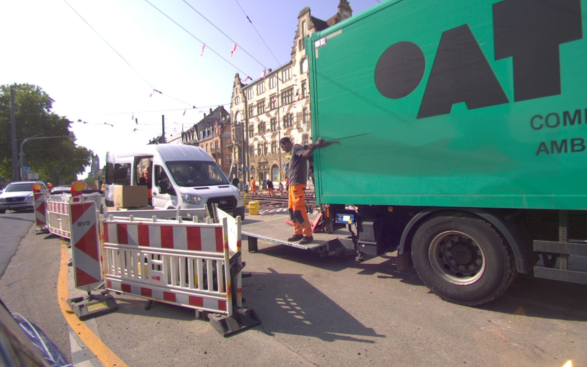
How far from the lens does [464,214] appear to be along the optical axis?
3.35m

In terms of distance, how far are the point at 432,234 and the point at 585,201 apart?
135 centimetres

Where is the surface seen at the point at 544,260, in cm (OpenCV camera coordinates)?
(229, 68, 293)

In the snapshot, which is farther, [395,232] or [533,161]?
[395,232]

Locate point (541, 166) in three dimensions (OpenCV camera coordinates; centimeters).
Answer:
(226, -15, 291)

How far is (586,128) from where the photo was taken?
8.72 ft

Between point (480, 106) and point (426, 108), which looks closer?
point (480, 106)

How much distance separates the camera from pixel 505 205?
3.13 m

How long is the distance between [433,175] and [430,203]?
1.03 feet

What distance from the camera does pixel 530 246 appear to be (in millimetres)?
3672

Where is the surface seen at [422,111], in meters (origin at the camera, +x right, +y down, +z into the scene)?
(1.49, -0.81, 3.65)

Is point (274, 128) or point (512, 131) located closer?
point (512, 131)

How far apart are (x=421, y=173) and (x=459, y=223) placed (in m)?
0.66

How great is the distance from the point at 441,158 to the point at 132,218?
559 centimetres

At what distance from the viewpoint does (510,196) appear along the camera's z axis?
10.1ft

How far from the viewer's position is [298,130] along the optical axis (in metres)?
46.3

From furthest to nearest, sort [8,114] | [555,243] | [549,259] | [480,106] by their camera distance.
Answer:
[8,114], [555,243], [480,106], [549,259]

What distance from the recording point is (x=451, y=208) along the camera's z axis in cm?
345

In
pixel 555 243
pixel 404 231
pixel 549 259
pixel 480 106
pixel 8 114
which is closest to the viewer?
pixel 549 259

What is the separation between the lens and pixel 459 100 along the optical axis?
3409 millimetres

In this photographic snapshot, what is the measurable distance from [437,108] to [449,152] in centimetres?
48

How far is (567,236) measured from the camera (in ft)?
9.47

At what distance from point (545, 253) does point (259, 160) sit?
5385 centimetres
